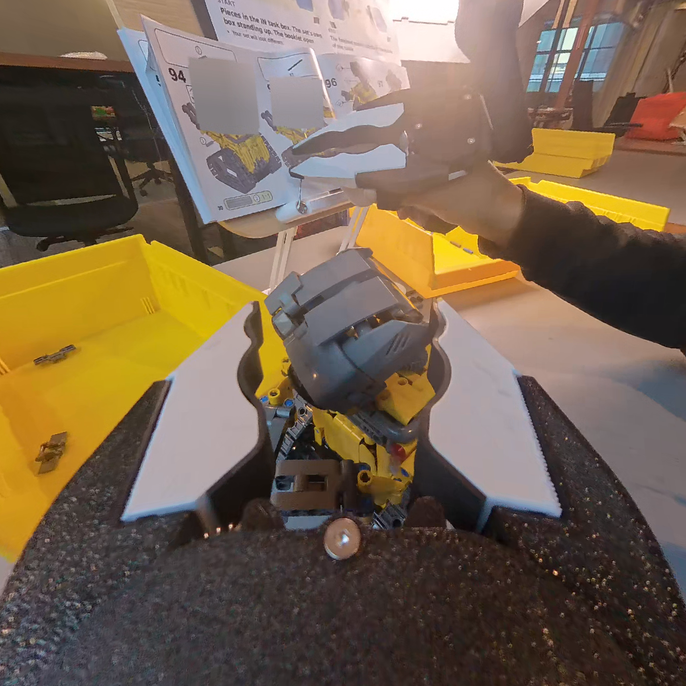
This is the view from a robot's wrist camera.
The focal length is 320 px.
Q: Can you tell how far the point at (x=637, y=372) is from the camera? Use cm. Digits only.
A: 35.6
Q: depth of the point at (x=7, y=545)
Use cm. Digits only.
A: 16.8
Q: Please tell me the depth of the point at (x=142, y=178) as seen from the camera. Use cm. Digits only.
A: 370.0
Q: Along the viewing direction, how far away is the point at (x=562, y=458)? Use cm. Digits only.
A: 6.9
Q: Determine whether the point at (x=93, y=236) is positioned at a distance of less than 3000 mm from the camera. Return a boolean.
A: true
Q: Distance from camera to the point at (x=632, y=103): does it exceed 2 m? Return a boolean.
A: true
